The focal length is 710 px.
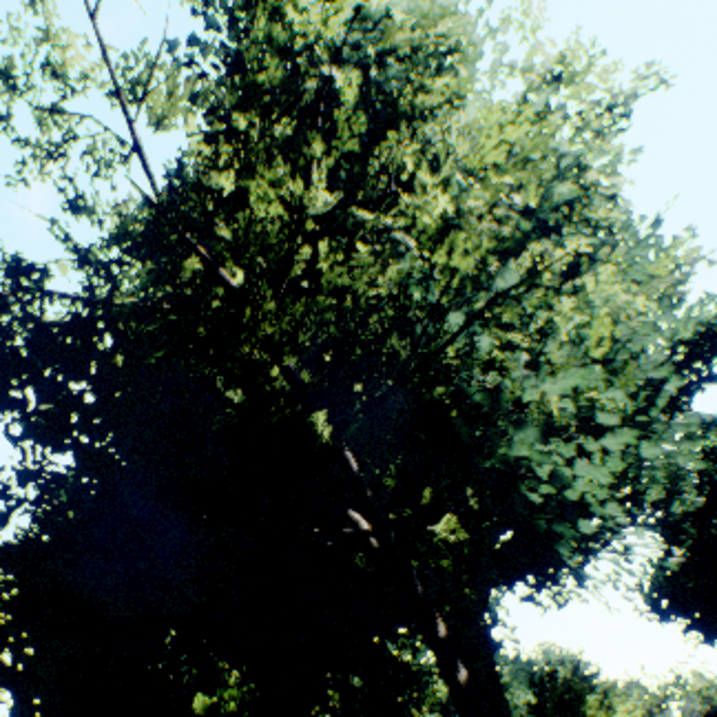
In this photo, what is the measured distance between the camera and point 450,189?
15.0m

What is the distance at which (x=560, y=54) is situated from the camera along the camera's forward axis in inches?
626

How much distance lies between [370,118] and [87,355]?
634 inches

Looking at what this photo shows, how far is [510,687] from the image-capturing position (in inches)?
2724

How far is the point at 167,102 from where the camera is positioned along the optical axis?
1303cm

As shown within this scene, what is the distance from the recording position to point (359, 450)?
1669cm

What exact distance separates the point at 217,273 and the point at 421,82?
4.79 meters

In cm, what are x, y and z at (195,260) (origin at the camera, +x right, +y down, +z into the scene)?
(-323, -180, 1381)

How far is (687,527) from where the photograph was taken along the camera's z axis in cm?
5180

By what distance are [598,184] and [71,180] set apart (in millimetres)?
10877

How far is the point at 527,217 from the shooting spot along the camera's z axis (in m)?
30.4

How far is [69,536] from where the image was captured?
17.4 meters

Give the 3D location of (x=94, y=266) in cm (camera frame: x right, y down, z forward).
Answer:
(-504, -166, 1319)

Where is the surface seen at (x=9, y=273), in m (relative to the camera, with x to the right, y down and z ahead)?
(-7.18, -1.69, 14.08)

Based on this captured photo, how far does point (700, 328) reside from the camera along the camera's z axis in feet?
132
